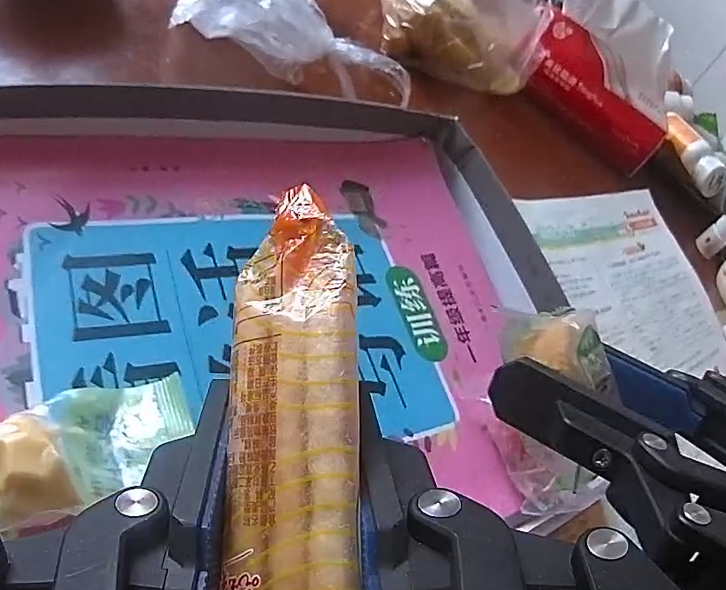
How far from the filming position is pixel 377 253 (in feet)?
0.894

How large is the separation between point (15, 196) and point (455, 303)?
0.702 ft

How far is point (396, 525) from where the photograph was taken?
0.266 ft

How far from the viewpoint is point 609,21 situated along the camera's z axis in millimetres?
457

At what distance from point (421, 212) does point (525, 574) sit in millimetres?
244

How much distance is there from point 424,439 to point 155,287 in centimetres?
12.8

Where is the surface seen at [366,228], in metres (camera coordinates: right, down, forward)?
(0.002, -0.034, 0.278)

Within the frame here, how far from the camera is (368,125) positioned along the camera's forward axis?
0.300 meters

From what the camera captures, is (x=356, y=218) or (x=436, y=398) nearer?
(x=436, y=398)

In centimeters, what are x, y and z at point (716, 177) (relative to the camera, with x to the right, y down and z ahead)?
(39.9, -12.0, 51.1)

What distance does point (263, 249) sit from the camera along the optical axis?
0.362ft

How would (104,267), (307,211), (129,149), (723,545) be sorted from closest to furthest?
(723,545) → (307,211) → (104,267) → (129,149)

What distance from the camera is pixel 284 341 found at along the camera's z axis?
0.324 ft

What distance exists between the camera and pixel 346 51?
1.028ft

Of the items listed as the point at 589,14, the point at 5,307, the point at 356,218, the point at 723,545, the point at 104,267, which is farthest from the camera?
the point at 589,14

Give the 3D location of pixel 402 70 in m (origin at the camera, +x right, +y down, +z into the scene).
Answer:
(0.027, -0.137, 0.318)

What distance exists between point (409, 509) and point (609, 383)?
103mm

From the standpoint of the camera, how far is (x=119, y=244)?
208 mm

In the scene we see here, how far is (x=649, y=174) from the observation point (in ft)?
1.806

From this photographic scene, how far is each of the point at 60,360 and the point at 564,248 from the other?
1.094 feet

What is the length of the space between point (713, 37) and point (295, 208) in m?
0.992

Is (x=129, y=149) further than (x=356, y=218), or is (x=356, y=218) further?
(x=356, y=218)

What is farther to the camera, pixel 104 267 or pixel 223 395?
pixel 104 267
